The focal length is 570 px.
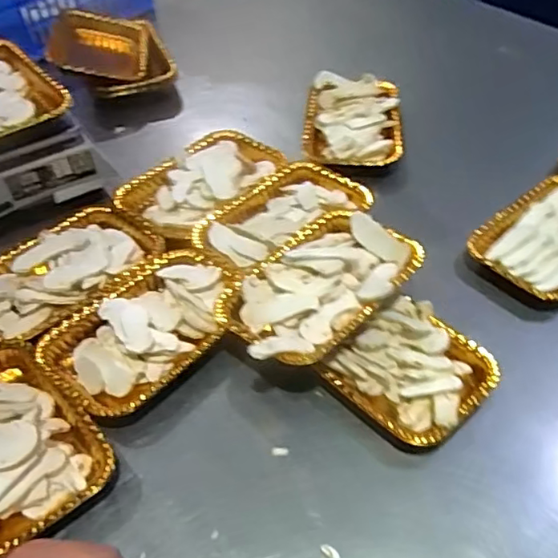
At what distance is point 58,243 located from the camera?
620 mm

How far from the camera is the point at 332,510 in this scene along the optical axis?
42.1 cm

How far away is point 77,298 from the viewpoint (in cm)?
57.2

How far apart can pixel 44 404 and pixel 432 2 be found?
100.1 cm

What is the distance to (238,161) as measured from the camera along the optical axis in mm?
702

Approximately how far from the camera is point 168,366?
0.511 m

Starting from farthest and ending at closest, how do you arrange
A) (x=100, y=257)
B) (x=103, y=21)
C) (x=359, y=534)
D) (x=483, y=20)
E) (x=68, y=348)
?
1. (x=483, y=20)
2. (x=103, y=21)
3. (x=100, y=257)
4. (x=68, y=348)
5. (x=359, y=534)

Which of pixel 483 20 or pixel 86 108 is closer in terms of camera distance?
pixel 86 108

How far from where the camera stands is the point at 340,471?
1.464 feet

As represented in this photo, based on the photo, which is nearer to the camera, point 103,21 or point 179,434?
point 179,434

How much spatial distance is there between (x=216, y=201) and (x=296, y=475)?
1.081 ft

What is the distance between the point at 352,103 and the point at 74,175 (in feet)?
1.180

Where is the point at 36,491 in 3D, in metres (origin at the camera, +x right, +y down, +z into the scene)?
(-0.182, 0.162, 0.435)

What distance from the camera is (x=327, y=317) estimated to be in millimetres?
501

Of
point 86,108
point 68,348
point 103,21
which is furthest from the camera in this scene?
point 103,21

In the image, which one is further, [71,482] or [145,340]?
[145,340]

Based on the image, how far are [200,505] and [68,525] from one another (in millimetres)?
95

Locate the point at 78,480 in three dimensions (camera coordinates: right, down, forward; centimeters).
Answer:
(-15.5, 15.7, 44.6)

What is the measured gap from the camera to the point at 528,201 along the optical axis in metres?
0.642

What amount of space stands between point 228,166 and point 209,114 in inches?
6.27

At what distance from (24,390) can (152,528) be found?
0.568 ft

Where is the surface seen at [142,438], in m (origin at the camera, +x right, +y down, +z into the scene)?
(-0.113, 0.134, 0.480)

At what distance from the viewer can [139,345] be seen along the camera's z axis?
515 mm
